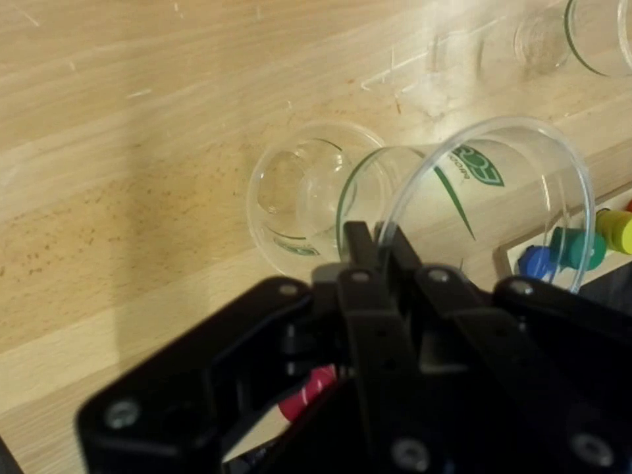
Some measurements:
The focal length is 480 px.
Prompt: Depth reading at the point at (x=442, y=351)?
(A) 110 mm (B) 203 mm (C) 375 mm
Response: (A) 110 mm

Prompt: What is the depth value of the point at (x=357, y=303)?
(A) 69 mm (B) 181 mm (C) 43 mm (D) 112 mm
Response: (D) 112 mm

Prompt: How far into the scene is the point at (x=35, y=252), counting from the camera?
(A) 148 mm (B) 221 mm (C) 496 mm (D) 331 mm
Response: (D) 331 mm

